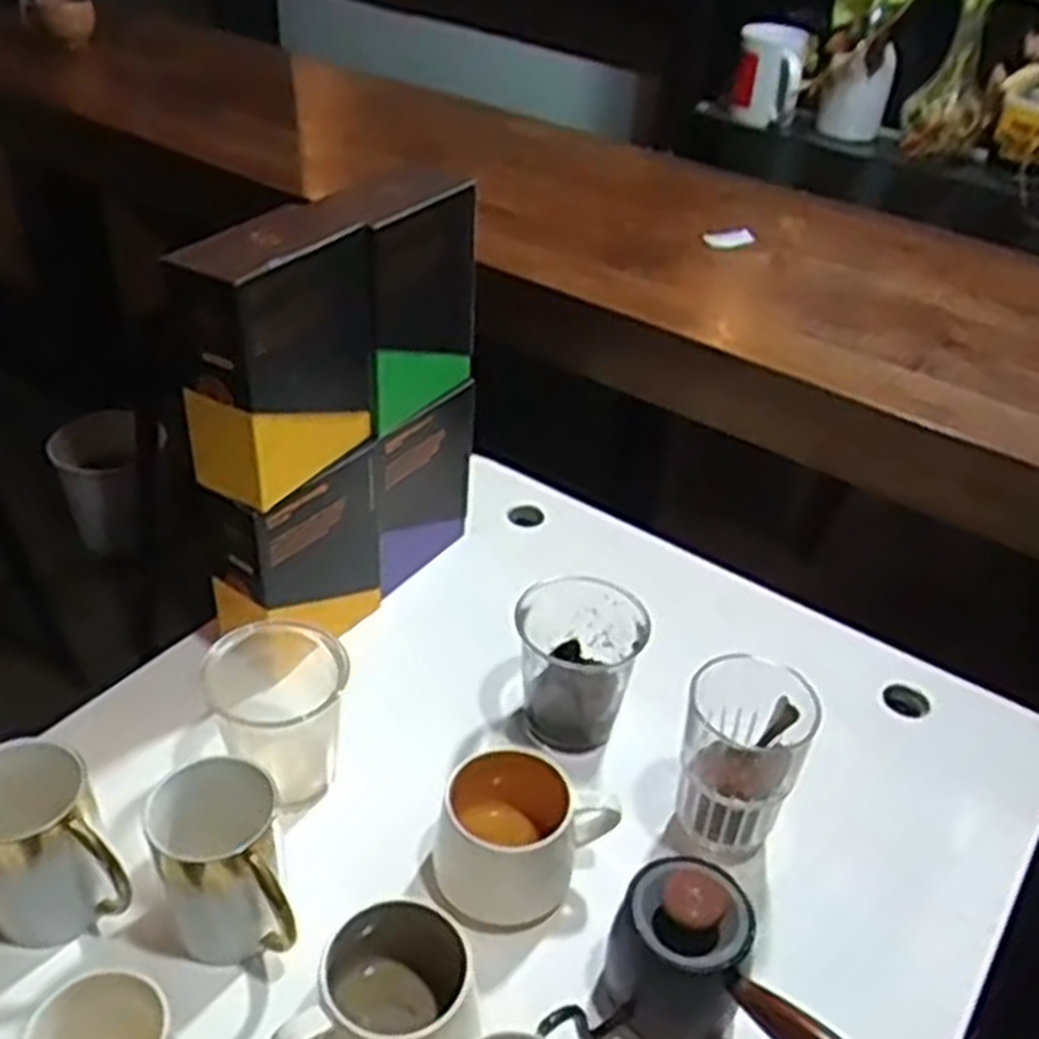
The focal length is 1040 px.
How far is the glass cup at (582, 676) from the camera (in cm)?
75.0
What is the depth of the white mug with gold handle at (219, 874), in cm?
59.0
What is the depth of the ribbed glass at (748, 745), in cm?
66.1
